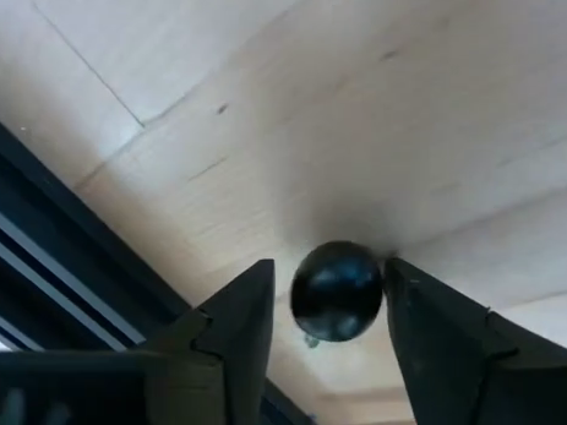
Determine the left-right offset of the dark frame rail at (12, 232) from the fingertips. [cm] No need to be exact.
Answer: Left 9 centimetres
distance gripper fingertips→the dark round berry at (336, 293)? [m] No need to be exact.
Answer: Approximately 0.02 metres
